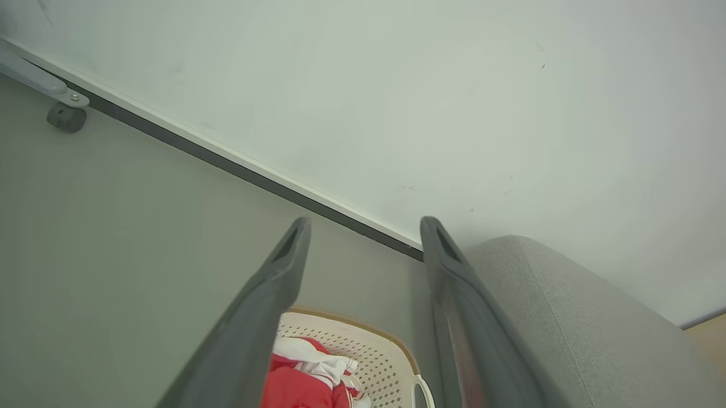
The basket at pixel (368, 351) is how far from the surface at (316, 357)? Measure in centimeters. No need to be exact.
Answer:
10 cm.
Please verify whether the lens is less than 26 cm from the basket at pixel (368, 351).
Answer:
No.
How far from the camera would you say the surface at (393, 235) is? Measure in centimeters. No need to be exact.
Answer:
80 cm.
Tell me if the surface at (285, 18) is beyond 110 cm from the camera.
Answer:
No.
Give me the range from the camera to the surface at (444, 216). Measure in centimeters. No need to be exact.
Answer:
76 cm.
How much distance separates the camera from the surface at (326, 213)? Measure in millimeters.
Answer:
762 mm.
